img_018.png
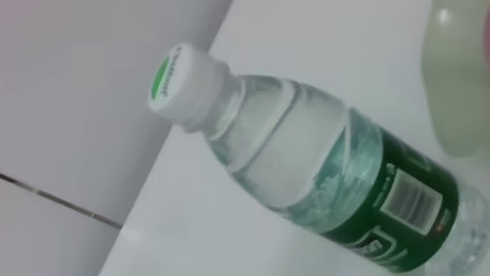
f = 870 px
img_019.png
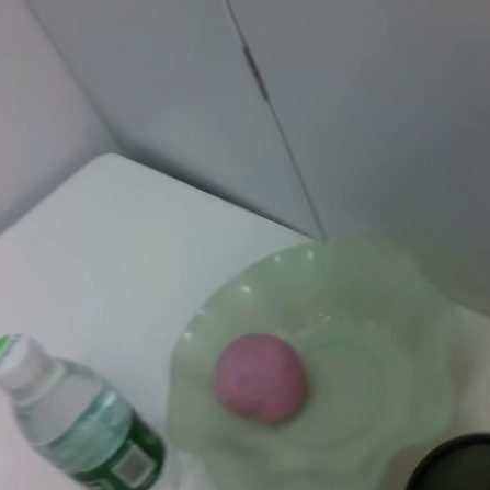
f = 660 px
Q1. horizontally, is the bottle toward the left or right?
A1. left

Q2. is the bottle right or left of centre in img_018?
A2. right

